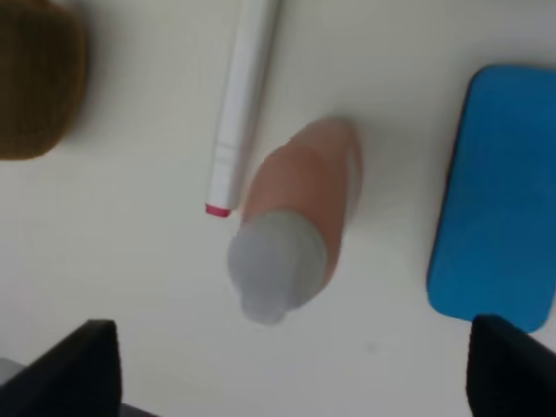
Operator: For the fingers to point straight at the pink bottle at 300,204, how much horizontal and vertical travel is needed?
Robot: right 0.2 centimetres / up 1.6 centimetres
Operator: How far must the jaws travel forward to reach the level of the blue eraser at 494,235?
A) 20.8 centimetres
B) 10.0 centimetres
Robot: B
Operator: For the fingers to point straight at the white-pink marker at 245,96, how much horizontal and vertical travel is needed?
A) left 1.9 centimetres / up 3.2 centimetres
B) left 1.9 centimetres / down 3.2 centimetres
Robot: A
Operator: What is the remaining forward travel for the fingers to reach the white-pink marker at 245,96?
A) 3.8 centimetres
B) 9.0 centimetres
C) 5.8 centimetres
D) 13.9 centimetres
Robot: D
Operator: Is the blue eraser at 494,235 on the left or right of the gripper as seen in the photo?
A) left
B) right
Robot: B
